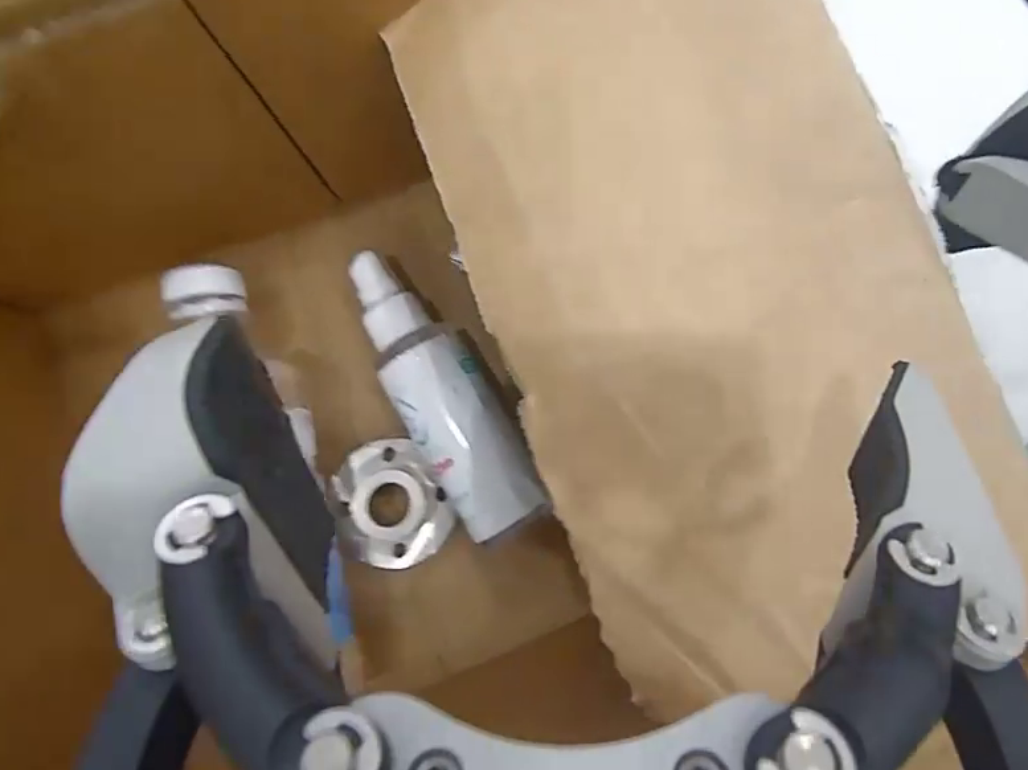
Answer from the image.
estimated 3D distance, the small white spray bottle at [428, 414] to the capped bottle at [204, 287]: 10.3 centimeters.
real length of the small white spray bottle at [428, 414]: 13.6 centimeters.
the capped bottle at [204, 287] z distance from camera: 25.1 centimeters.
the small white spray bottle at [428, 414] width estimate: 3.9 centimeters.
